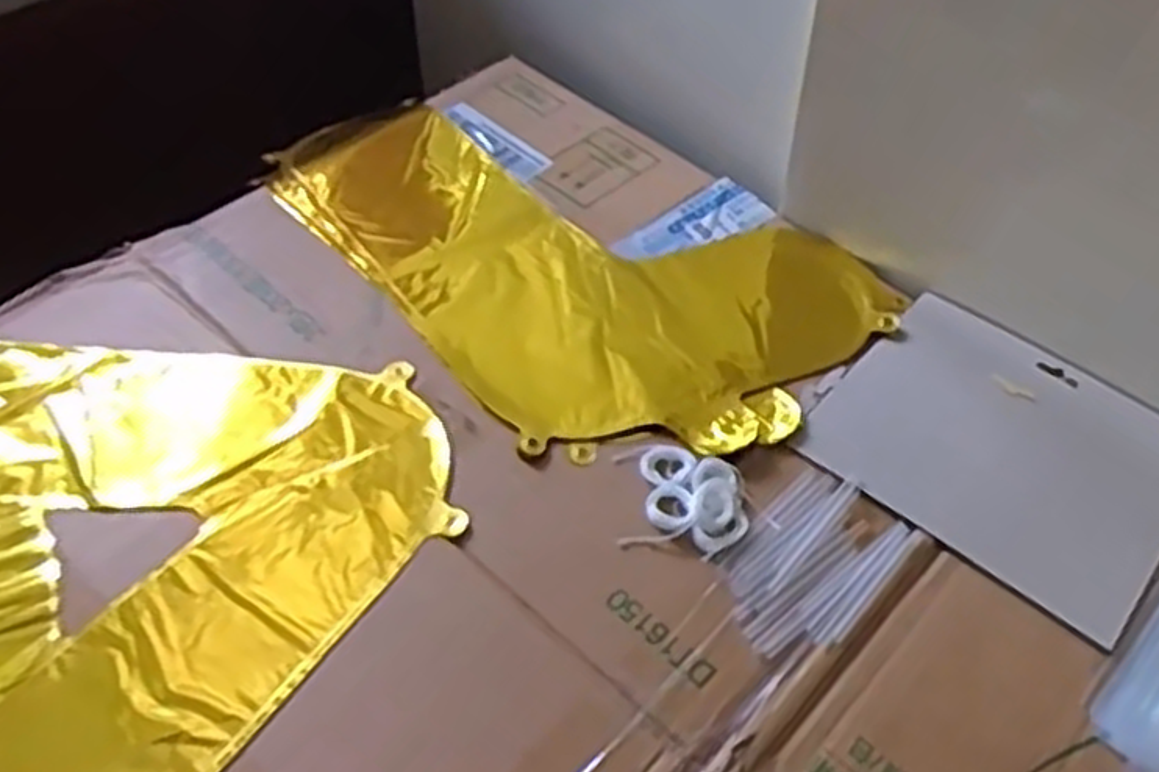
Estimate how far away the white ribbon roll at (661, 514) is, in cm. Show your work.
Endpoints: (669, 481), (629, 546)
Actual size ~ 3.9 cm
Size in pixels = sqrt((669 - 629)**2 + (546 - 481)**2) = 76 px
Focal length ~ 1100 px
Distance from the camera = focal length * actual size / size in pixels = 1100 * 3.9 / 76 = 56.4 cm
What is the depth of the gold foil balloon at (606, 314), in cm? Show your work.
Endpoints: (275, 155), (866, 346)
Actual size ~ 40.5 cm
Size in pixels = sqrt((866 - 275)**2 + (346 - 155)**2) = 621 px
Distance from the camera = focal length * actual size / size in pixels = 1100 * 40.5 / 621 = 71.7 cm
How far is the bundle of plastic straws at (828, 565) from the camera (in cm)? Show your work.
Endpoints: (858, 490), (744, 637)
Actual size ~ 9.5 cm
Size in pixels = sqrt((858 - 744)**2 + (637 - 490)**2) = 186 px
Distance from the camera = focal length * actual size / size in pixels = 1100 * 9.5 / 186 = 56.2 cm
